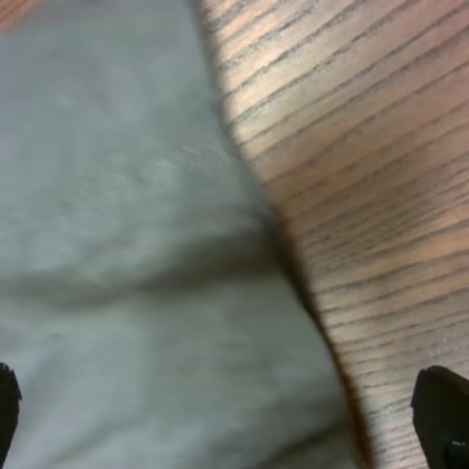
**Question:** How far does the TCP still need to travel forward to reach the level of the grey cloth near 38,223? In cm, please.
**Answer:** roughly 12.3 cm

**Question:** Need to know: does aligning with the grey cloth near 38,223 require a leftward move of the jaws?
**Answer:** yes

